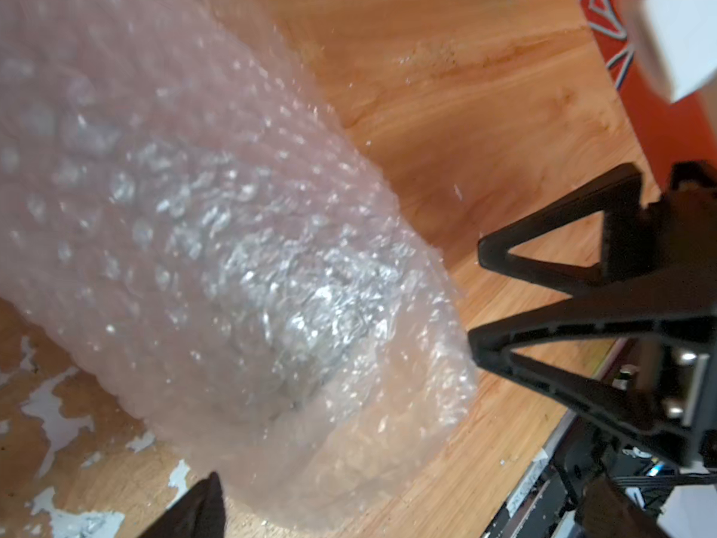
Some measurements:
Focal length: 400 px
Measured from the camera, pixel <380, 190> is 14.3 centimetres away.
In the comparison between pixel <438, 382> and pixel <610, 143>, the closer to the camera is pixel <438, 382>.
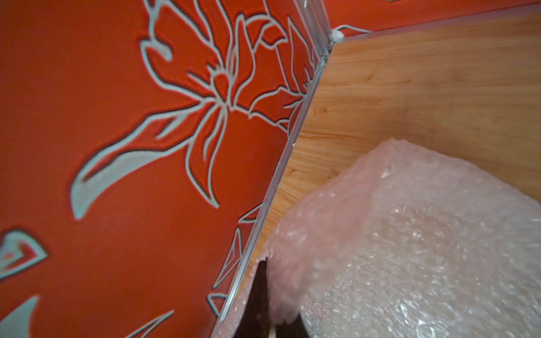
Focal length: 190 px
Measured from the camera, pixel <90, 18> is 16.9 centimetres away.
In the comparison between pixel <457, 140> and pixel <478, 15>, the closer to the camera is pixel <457, 140>.
